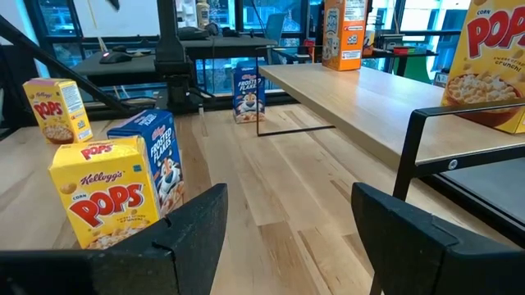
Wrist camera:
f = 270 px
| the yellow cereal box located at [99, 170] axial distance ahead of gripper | 0.113 m |
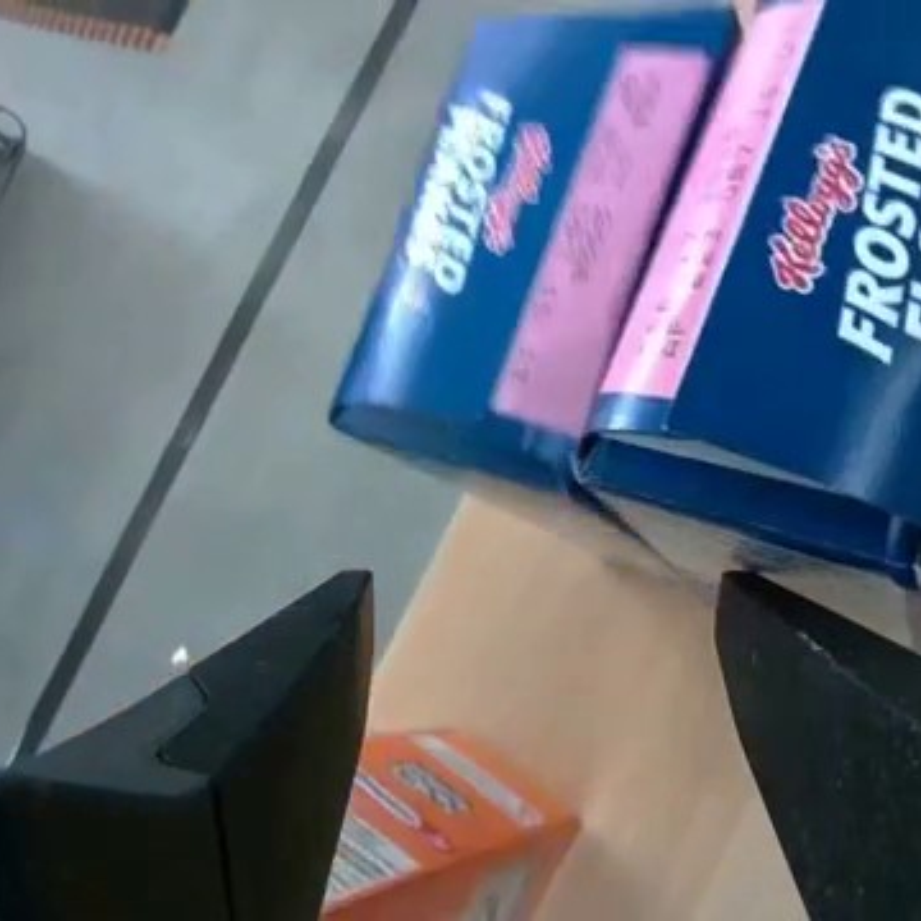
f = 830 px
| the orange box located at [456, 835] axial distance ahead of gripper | 0.026 m |
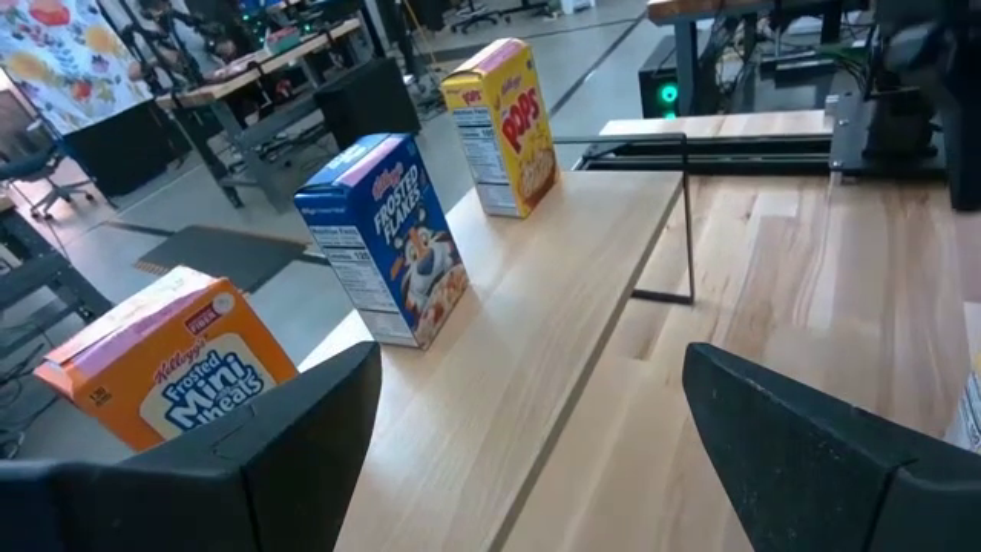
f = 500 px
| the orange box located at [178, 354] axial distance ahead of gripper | 0.090 m |
